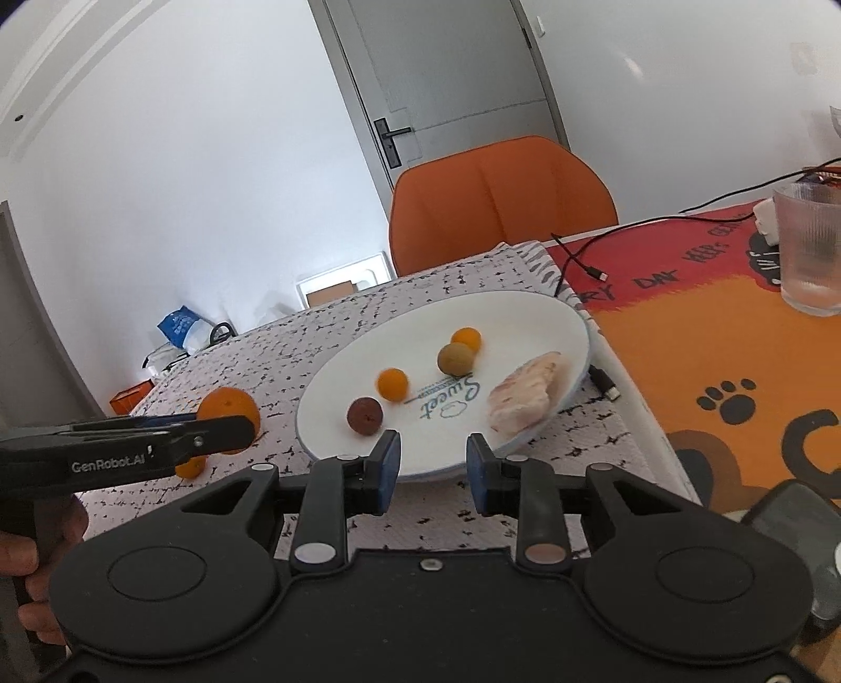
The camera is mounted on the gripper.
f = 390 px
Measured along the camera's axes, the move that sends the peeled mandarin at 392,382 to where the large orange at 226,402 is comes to 9.4 centimetres left, 0.6 centimetres down and 8.0 centimetres back.
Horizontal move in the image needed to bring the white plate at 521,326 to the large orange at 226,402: left.
